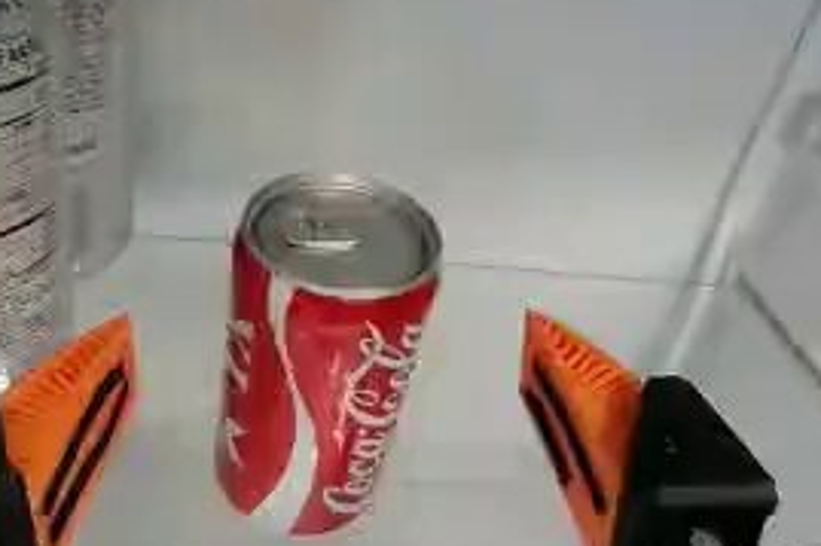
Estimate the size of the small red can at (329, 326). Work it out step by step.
Actual size ≈ 11.1 cm
Edges: (313, 531), (342, 175)
Apparent size = √((342 − 313)² + (531 − 175)²) = 357 px
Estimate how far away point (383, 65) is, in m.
0.328
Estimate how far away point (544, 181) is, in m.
0.362
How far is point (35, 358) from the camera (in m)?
0.221
